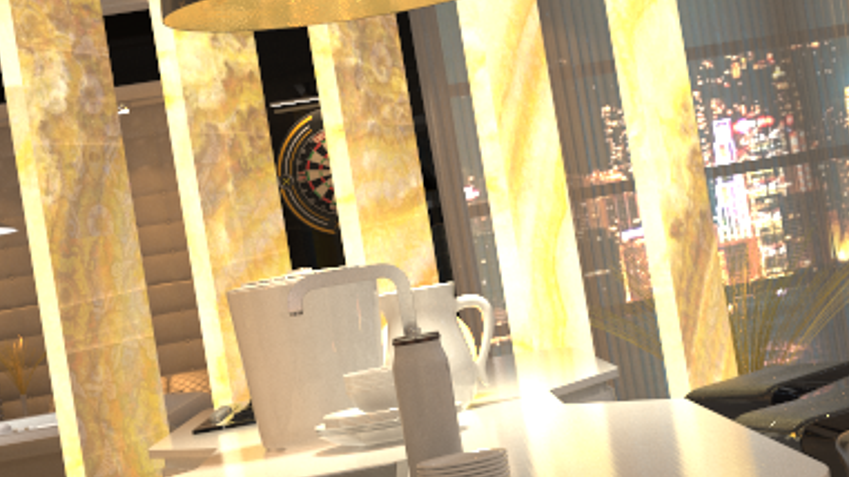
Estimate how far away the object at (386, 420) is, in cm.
351.5
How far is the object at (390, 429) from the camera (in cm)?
351.5
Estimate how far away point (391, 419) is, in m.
3.498
